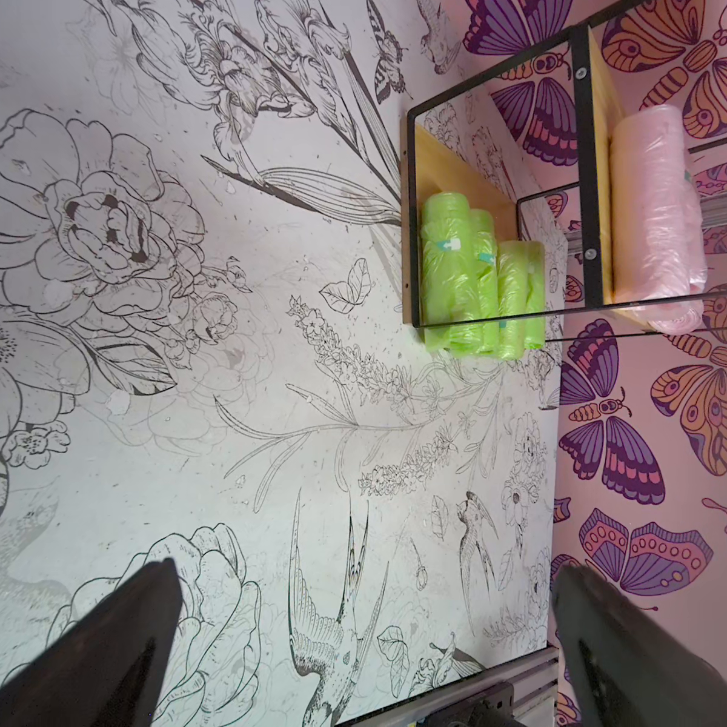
In the left-right direction, the pink roll is displaced from the claw by 8 in to the right.
Depth-wise, along the approach, the pink roll lies in front of the fingers by 9 in.
